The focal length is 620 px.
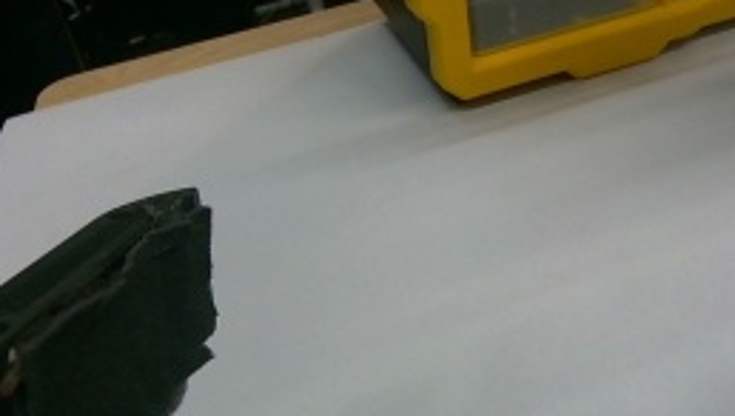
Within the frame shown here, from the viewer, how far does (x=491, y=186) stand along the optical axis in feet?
0.89

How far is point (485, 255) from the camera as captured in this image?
23.9cm

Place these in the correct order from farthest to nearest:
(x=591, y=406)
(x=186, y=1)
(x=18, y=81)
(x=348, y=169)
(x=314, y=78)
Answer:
(x=186, y=1)
(x=18, y=81)
(x=314, y=78)
(x=348, y=169)
(x=591, y=406)

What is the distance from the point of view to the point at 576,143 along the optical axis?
0.924ft

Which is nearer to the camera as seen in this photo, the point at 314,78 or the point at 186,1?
the point at 314,78

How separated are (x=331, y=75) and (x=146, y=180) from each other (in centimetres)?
12.1

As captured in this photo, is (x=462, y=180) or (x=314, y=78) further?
(x=314, y=78)

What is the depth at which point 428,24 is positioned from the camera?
0.29m

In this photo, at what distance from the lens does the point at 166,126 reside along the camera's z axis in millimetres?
364

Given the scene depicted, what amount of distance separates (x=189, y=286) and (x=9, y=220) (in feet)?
0.90

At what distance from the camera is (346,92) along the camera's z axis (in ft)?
1.17

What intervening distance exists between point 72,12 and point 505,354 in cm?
165.8

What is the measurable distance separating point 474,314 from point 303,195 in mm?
108

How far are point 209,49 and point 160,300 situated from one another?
0.43 meters

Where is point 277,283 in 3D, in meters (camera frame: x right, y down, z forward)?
(-0.034, 0.029, 0.250)

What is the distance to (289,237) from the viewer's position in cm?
27.0

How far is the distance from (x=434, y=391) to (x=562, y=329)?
0.159ft

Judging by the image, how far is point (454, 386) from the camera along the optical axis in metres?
0.20

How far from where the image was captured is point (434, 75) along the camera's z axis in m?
0.31

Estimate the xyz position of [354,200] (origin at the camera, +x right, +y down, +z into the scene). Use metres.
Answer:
(-0.005, -0.003, 0.281)

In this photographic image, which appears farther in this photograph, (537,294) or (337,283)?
(337,283)

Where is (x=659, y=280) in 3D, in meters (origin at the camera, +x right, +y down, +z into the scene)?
(0.105, 0.026, 0.211)

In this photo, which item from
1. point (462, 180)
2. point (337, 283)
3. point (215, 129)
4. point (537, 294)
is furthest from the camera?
point (215, 129)
